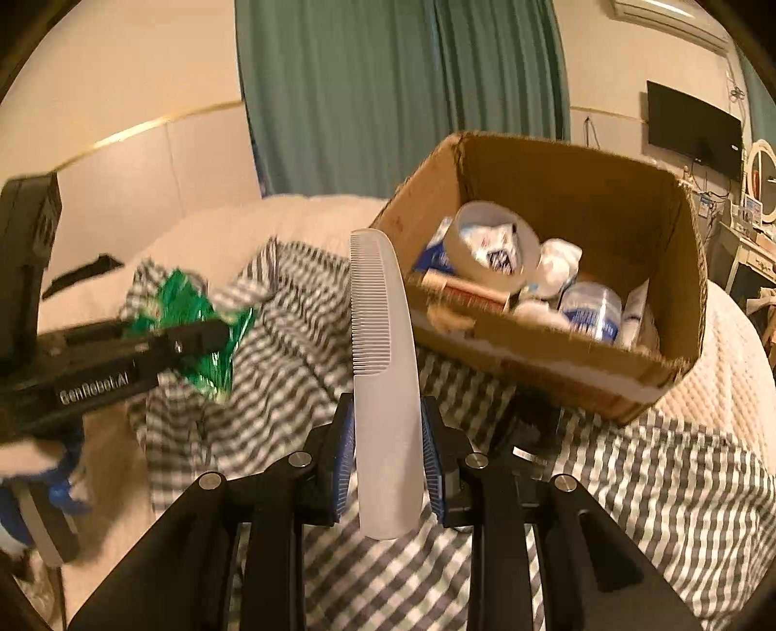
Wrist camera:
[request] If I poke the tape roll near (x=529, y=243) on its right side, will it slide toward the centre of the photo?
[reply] Yes
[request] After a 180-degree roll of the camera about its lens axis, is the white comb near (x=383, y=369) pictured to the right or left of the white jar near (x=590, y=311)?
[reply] Right
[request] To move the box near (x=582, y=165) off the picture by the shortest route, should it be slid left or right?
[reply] Right
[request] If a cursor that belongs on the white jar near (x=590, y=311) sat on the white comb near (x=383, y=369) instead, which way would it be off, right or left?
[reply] Left
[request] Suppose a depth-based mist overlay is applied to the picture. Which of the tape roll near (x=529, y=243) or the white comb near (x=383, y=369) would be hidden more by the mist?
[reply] The tape roll
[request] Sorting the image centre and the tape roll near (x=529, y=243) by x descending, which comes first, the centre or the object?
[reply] The object
